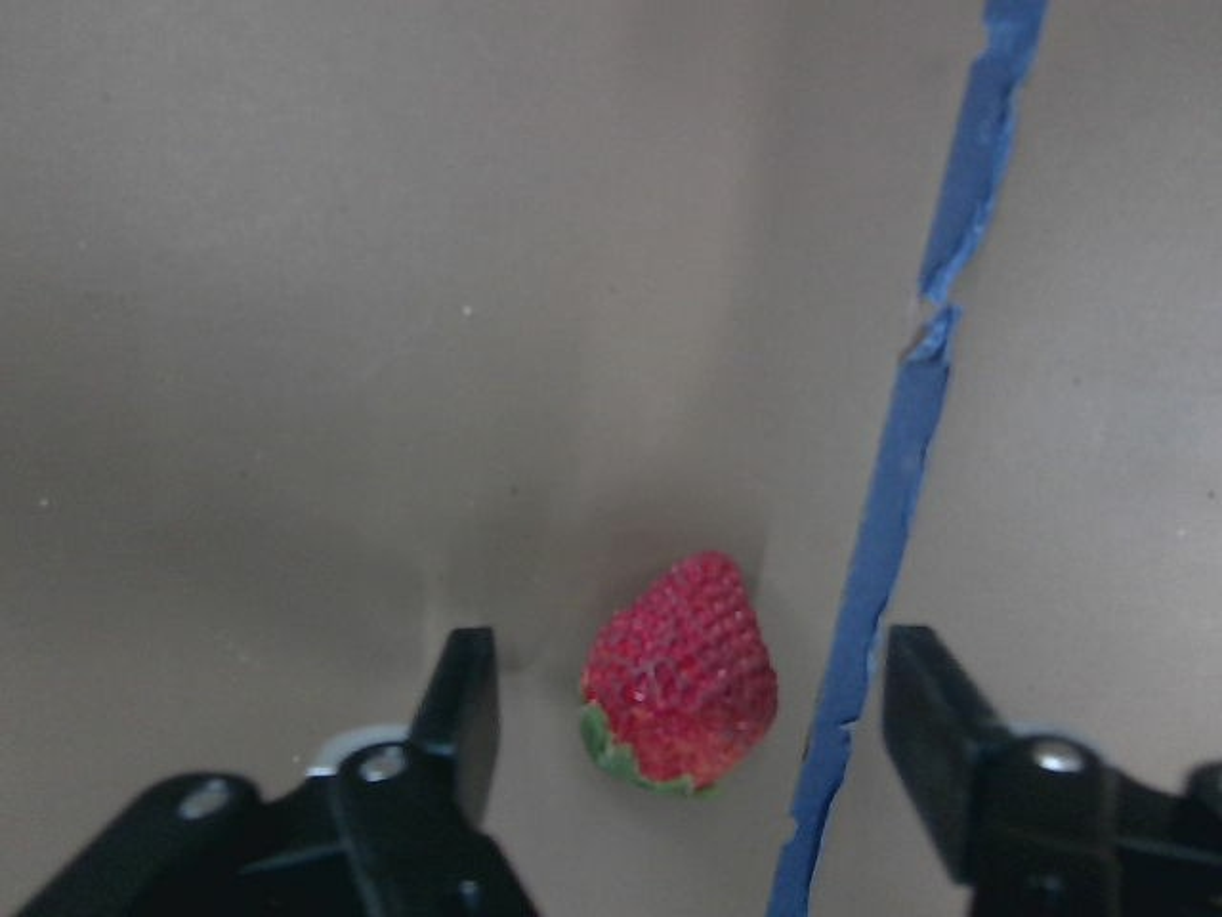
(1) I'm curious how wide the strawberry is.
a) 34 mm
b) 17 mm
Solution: a)
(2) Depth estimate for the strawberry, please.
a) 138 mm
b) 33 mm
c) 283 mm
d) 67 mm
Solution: a)
